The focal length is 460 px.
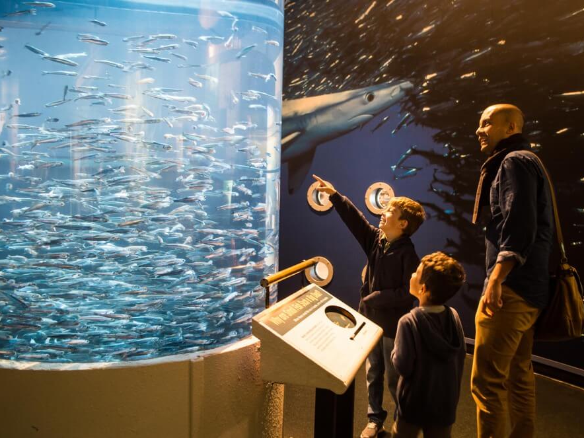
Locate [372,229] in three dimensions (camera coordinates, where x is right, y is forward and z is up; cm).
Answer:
(53, 303, -7)

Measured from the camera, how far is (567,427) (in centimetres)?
324

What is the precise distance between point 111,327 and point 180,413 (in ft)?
1.65

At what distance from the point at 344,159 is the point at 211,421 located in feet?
12.5

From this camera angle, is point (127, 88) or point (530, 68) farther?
point (530, 68)

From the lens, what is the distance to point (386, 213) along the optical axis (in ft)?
9.18

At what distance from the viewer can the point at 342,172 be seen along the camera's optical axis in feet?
18.0

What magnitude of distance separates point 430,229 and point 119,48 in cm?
363

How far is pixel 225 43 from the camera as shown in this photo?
222 cm

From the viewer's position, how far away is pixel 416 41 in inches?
190

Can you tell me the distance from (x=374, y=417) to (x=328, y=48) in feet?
14.0

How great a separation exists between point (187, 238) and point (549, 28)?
3733 mm

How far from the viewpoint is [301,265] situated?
2.50 m

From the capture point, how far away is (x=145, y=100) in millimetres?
2047

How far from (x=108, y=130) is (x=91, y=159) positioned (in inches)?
5.7

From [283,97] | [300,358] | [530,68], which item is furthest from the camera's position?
[283,97]

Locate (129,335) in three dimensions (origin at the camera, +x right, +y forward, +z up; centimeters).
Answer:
(-74, 212, -53)

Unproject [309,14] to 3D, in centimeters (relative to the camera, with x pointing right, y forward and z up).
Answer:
(22, 580, 256)

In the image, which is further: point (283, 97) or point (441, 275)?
point (283, 97)

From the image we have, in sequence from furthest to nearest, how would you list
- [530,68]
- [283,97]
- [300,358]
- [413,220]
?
[283,97] > [530,68] > [413,220] > [300,358]

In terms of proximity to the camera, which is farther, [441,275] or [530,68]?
[530,68]

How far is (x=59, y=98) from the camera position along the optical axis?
6.52ft

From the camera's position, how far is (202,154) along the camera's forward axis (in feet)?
7.12
